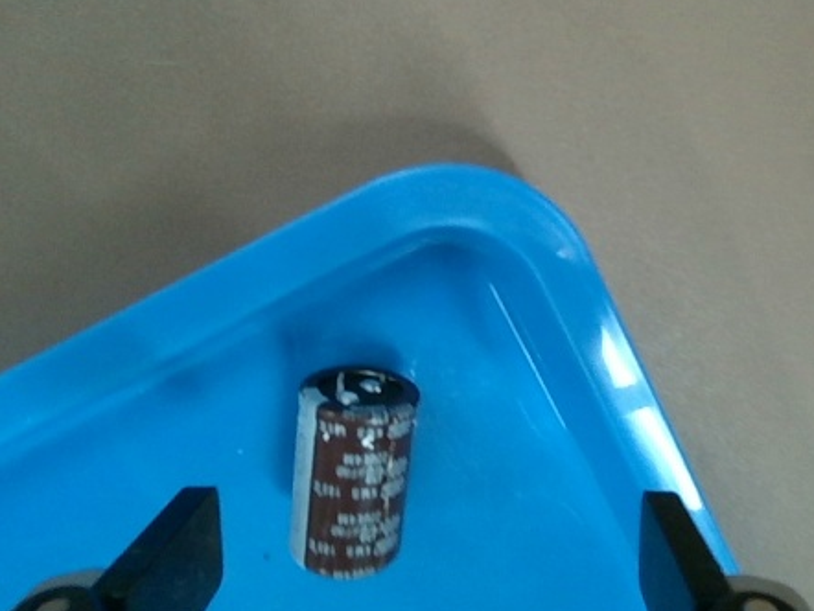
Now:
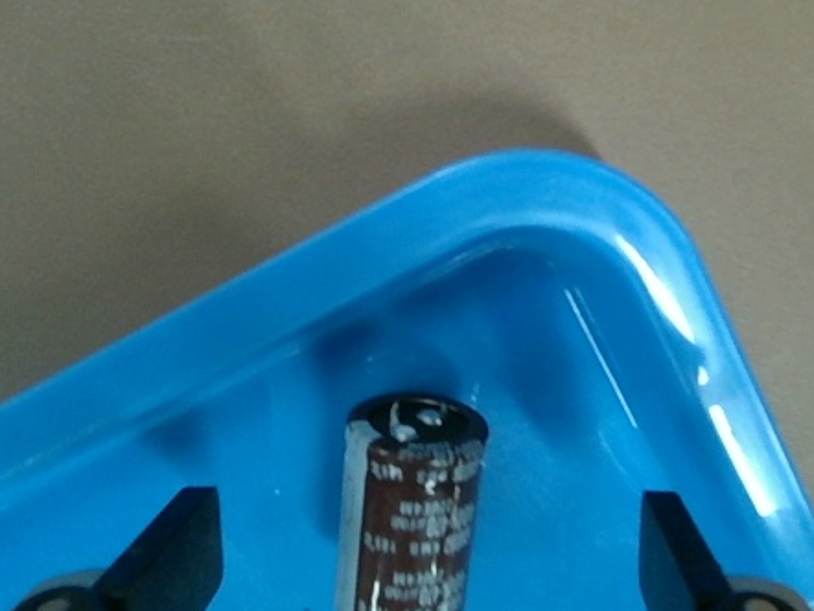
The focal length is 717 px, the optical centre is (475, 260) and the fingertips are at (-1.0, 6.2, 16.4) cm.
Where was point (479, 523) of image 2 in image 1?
[412, 473]
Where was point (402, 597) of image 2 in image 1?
[345, 534]
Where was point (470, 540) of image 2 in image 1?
[404, 487]
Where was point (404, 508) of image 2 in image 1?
[346, 460]
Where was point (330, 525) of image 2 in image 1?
[286, 475]
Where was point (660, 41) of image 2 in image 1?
[566, 70]
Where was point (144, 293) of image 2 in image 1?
[127, 278]
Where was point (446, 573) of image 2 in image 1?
[383, 515]
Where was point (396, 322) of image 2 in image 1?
[344, 304]
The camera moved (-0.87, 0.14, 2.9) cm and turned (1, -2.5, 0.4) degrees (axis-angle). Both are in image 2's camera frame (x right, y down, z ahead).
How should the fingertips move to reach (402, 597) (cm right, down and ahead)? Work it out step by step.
Match in image 1: (345, 534)
Lens distortion: small
Without the rotation = (345, 534) rotated by (-1, 2.5, -0.4) degrees = (378, 547)
Disparity in y = 547 - 597 = -50 px
Pixels from centre = 547 - 260 = 287 px
Depth = (focal length * move down - pixels from centre * move ahead) / disparity = (717 * 0.14 - 287 * 2.9) / (-50) = (100.38 - 832.3) / (-50) = -731.92 / (-50) = 14.6 cm
Right of the camera = (x - centre x) * depth / focal length = (402 - 475) * 14.6 / 717 = -1.5 cm
Down from the camera = (y - centre y) * depth / focal length = (597 - 260) * 14.6 / 717 = 6.9 cm
From the fingertips = (right, down, depth) - fingertips = (-1.5, 6.9, 14.6) - (-1.0, 6.2, 16.4) = (-0.5, 0.7, -1.8) cm
Would closing now pinch that exact spot? yes
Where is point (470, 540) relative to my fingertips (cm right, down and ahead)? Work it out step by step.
Match in image 1: (404, 487)
Lens distortion: small
Without the rotation = (404, 487) rotated by (-1, 2.5, -0.4) degrees = (437, 500)
Disparity in y = 500 - 540 = -40 px
Pixels from centre = 500 - 260 = 240 px
Depth = (focal length * move down - pixels from centre * move ahead) / disparity = (717 * 0.14 - 240 * 2.9) / (-40) = (100.38 - 696) / (-40) = -595.62 / (-40) = 14.9 cm
Right of the camera = (x - centre x) * depth / focal length = (470 - 475) * 14.9 / 717 = -0.1 cm
Down from the camera = (y - centre y) * depth / focal length = (540 - 260) * 14.9 / 717 = 5.8 cm
From the fingertips = (right, down, depth) - fingertips = (-0.1, 5.8, 14.9) - (-1.0, 6.2, 16.4) = (0.9, -0.4, -1.5) cm
Would closing now pinch that exact spot? yes
